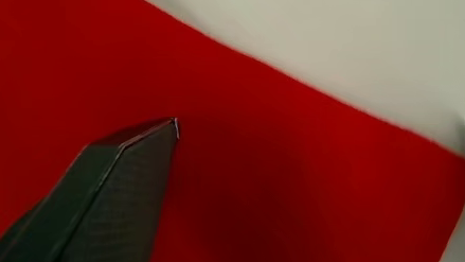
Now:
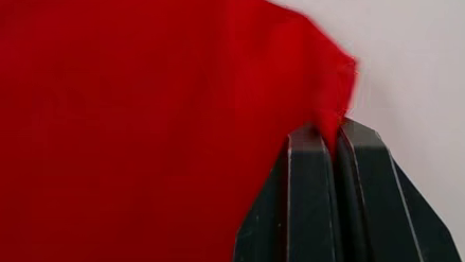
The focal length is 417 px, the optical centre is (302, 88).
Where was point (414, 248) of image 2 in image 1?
on the gripper
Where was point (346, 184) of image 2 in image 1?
on the gripper
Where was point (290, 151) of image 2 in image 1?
on the gripper
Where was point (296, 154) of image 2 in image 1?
on the gripper
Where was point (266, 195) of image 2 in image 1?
on the gripper
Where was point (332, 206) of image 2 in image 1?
on the gripper
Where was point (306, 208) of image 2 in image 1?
on the gripper
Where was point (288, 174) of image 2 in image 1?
on the gripper
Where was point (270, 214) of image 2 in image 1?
on the gripper
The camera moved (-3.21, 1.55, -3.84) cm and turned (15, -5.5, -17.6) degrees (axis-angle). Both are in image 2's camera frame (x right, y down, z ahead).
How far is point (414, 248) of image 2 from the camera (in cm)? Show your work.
In image 1: it moves with the camera, so can't triangulate
Depth by eye ≈ 5.8 cm
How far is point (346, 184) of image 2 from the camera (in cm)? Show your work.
In image 1: it moves with the camera, so can't triangulate
Depth by eye ≈ 6.8 cm
